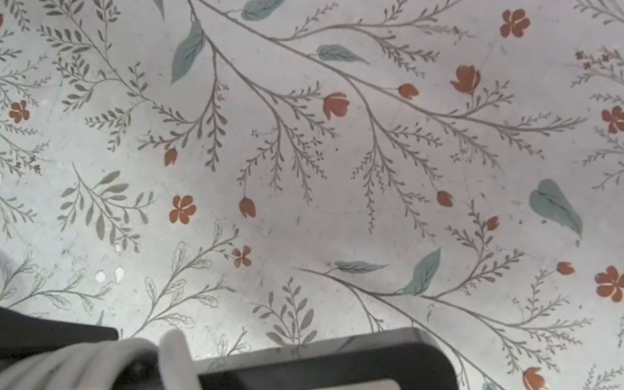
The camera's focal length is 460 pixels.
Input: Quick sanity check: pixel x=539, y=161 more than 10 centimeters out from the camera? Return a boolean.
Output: true
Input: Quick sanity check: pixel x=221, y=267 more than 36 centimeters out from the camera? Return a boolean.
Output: false
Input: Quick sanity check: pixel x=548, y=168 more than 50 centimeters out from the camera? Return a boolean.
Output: false
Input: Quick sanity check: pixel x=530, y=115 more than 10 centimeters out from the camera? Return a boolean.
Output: true
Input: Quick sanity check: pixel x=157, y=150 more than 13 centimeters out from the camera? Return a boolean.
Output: true
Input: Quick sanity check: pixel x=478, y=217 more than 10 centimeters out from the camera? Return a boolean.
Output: true
